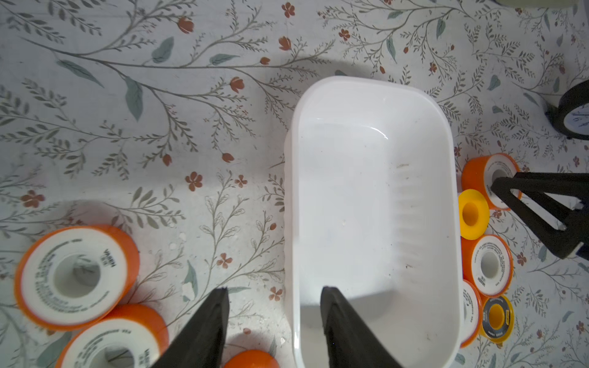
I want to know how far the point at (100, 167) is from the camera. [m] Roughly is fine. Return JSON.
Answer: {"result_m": 0.18}
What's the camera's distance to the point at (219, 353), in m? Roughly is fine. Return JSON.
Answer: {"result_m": 0.08}
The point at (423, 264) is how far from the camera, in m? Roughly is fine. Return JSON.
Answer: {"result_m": 0.22}
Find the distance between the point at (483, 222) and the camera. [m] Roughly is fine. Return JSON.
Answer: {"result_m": 0.26}
